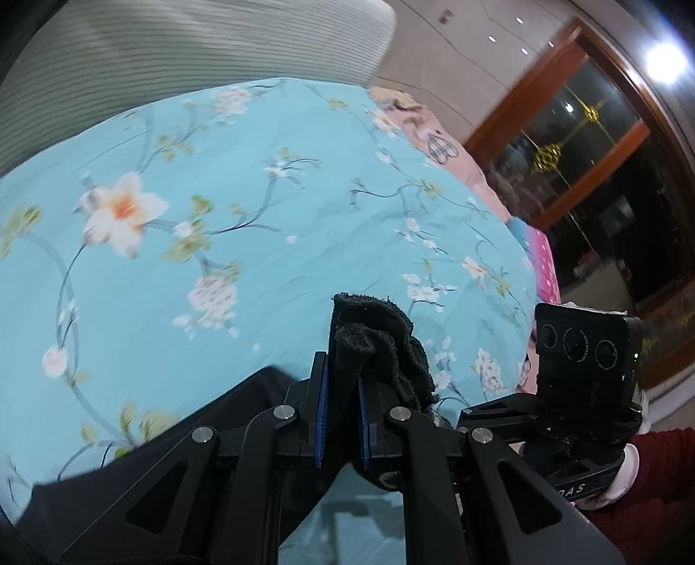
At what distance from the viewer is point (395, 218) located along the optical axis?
414 mm

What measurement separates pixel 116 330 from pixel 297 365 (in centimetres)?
18.5

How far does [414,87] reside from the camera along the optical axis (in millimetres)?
1328

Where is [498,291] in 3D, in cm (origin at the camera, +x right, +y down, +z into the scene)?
(29.5, -0.1, 44.7)

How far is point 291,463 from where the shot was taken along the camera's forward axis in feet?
0.214

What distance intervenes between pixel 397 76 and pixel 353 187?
4.492 ft

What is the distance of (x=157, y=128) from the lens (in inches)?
10.21

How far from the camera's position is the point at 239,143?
33.5 centimetres

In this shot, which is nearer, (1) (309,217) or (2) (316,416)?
(2) (316,416)

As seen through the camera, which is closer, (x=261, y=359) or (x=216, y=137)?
(x=261, y=359)

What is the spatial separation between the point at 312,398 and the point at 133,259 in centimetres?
25.7

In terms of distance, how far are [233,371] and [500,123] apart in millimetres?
2242

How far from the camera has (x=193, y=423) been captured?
0.176 meters

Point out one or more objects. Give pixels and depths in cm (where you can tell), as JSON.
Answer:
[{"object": "wooden-framed dark window", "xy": [587, 131]}, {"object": "light-blue flowered bedspread", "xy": [217, 244], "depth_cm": 27.0}, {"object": "black pants", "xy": [382, 348], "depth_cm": 10.5}]

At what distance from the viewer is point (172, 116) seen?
275 millimetres

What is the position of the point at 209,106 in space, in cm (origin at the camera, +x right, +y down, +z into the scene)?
(-21.4, -29.7, 31.5)

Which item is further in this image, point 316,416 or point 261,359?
point 261,359

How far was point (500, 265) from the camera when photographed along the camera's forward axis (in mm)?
496
